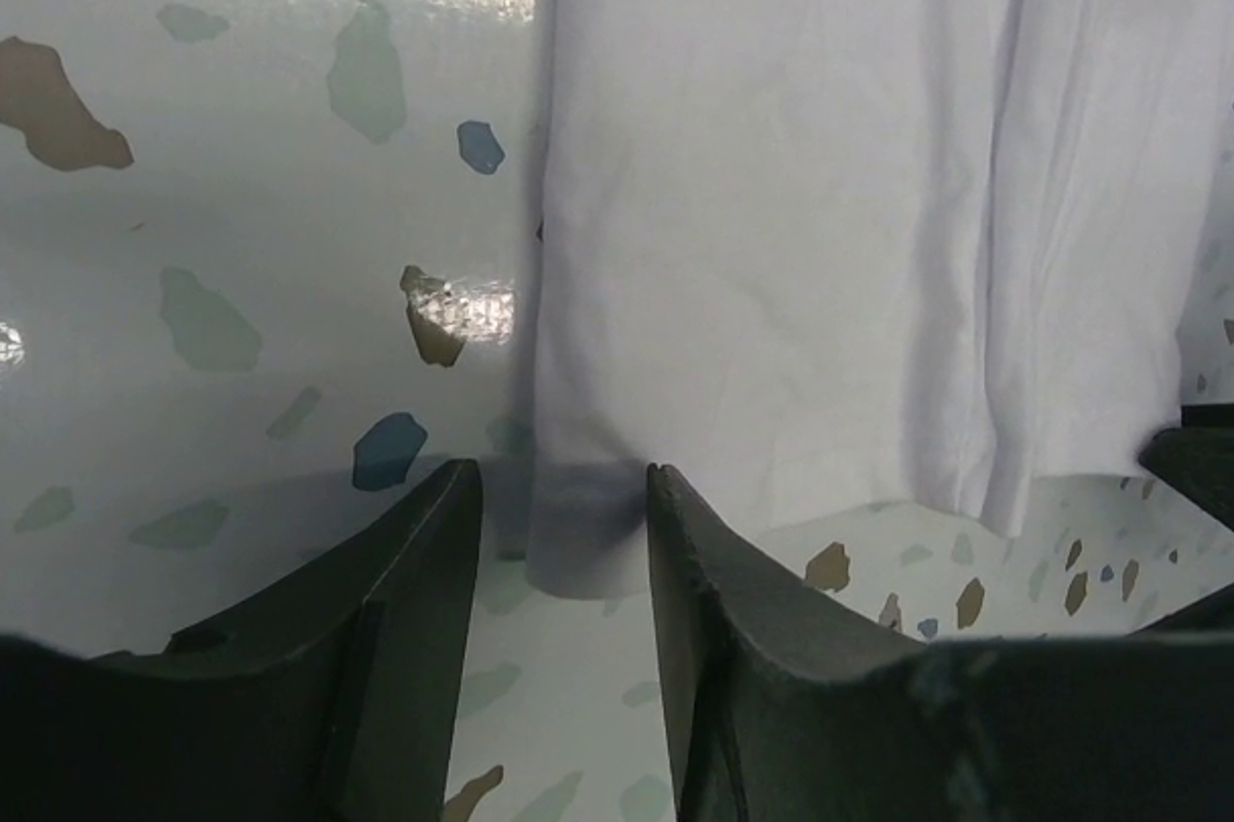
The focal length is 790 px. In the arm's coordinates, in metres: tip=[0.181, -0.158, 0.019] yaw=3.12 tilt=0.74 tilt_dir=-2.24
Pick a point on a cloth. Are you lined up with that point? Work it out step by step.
Cloth: at (885, 118)
Spot straight below the gripper: (542, 463)
Offset right in the image ≈ 0.090 m
Offset up in the image ≈ 0.066 m
Image right, in the arm's axes = (cos(yaw), sin(yaw)) = (cos(3.12), sin(3.12)) = (-1.000, 0.022)
Image up, in the arm's axes = (-sin(yaw), cos(yaw)) = (-0.022, -1.000)
Move = offset right × image right + offset up × image up = 0.090 × (-1.000, 0.022) + 0.066 × (-0.022, -1.000) = (-0.091, -0.064) m
Target = tip + move = (0.181, -0.158) + (-0.091, -0.064) = (0.090, -0.222) m
Distance to move = √((-0.091)² + (-0.064)²) = 0.111 m
Lined up (within 0.02 m)? 0.111 ≥ 0.02, so no
